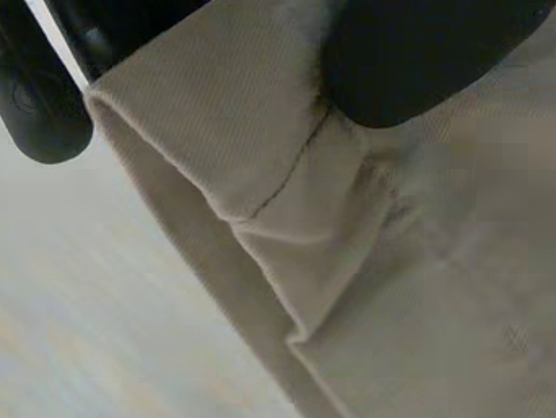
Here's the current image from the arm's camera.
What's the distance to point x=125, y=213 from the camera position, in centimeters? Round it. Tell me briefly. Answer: The distance from the camera to point x=125, y=213 is 55 cm.
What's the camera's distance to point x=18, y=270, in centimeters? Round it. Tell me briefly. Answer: Point x=18, y=270 lies at roughly 54 cm from the camera.
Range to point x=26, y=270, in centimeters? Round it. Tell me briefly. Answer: The range from the camera to point x=26, y=270 is 54 cm.
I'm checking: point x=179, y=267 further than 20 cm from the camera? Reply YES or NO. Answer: YES
